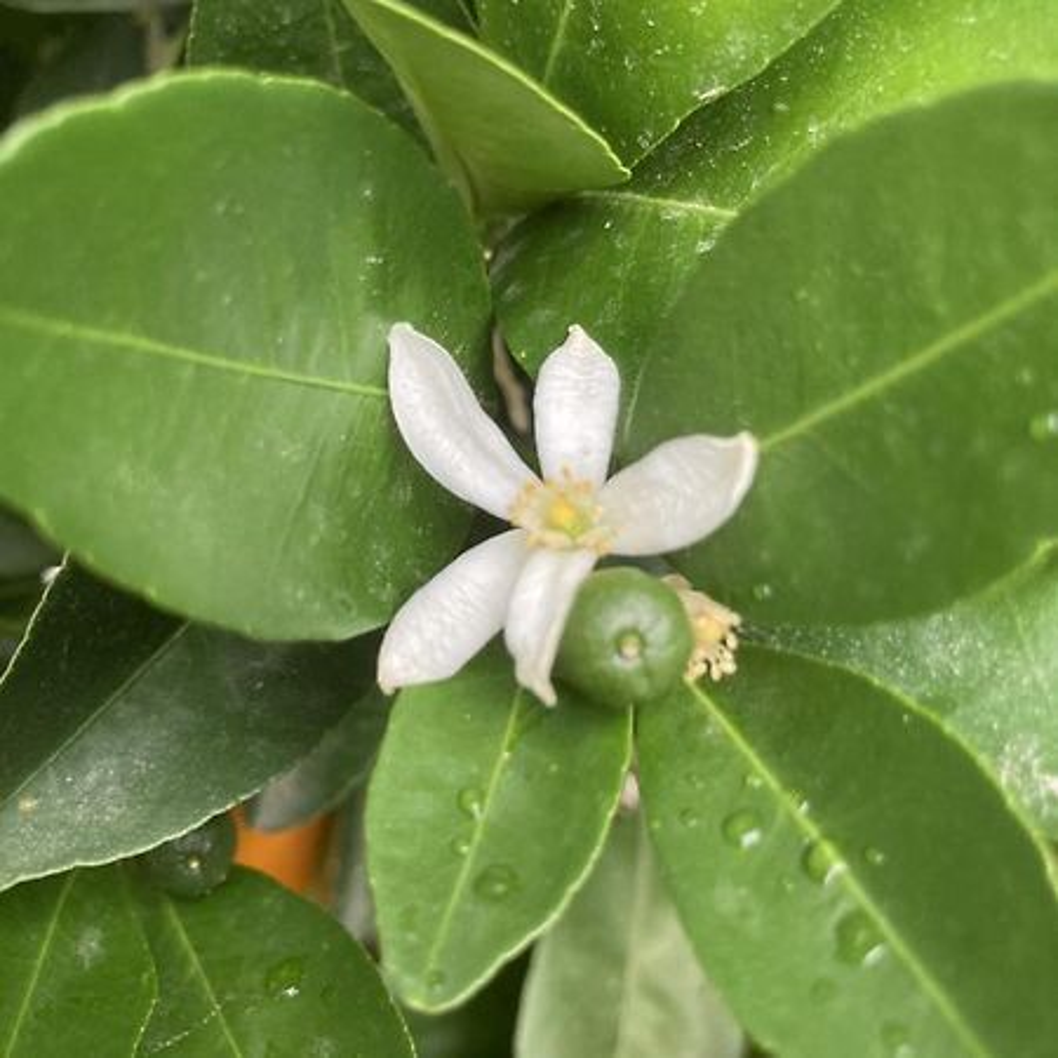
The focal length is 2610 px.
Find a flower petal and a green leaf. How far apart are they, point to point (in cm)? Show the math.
Flower petal: at (450, 426), depth ≈ 19.6 cm
Green leaf: at (485, 824), depth ≈ 19.1 cm
Gap across the image ≈ 2.9 cm
Depth gap = 19.6 − 19.1 = 0.5 cm
Straight-line distance = √(gap across the image² + depth gap²) = √(2.9² + 0.5²) = 2.9 cm
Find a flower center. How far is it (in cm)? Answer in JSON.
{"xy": [560, 516], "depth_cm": 19.9}
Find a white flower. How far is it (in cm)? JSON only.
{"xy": [539, 509], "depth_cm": 20.1}
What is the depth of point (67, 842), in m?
0.209
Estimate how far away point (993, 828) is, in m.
0.187
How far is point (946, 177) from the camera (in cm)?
17.6
